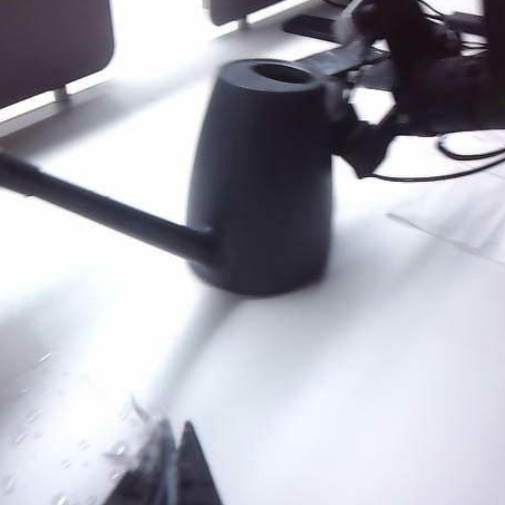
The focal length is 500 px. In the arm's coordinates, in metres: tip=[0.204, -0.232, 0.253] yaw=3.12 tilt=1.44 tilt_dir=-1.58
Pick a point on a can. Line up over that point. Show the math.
Can: at (262, 176)
Going straight down, the gripper lands: below the image
Gap right in the image ≈ 0.030 m
Gap up in the image ≈ 0.283 m
Image right, in the arm's axes = (cos(yaw), sin(yaw)) = (cos(3.12), sin(3.12)) = (-1.000, 0.022)
Image up, in the arm's axes = (-sin(yaw), cos(yaw)) = (-0.022, -1.000)
Move = gap right × image right + gap up × image up = 0.030 × (-1.000, 0.022) + 0.283 × (-0.022, -1.000) = (-0.036, -0.282) m
Goal = tip + move = (0.204, -0.232) + (-0.036, -0.282) = (0.168, -0.514) m
Distance to move = √((-0.036)² + (-0.282)²) = 0.284 m
Lined up already (within 0.02 m)? 0.284 ≥ 0.02, so no
